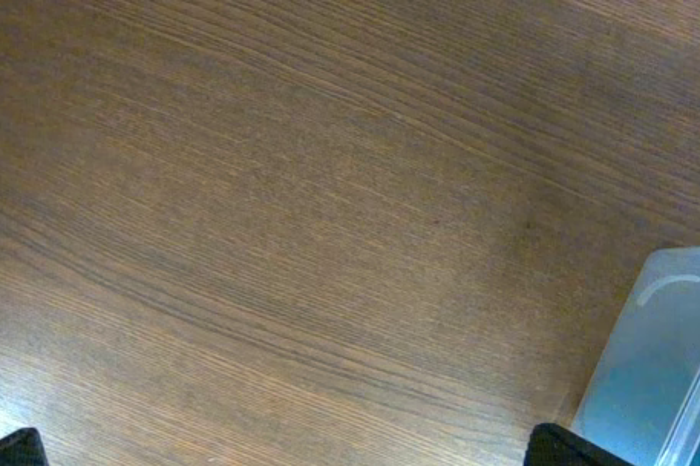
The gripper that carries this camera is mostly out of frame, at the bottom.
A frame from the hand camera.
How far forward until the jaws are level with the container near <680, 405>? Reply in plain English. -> The forward offset of the container near <680, 405> from the gripper's fingertips along the gripper's axis is 9.3 centimeters.
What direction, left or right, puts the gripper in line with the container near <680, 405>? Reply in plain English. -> With respect to the fingers, the container near <680, 405> is located on the right.
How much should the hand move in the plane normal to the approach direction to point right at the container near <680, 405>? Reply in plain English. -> The sideways and vertical offset from the gripper's axis to the container near <680, 405> is 16.6 centimeters right and 6.9 centimeters down.
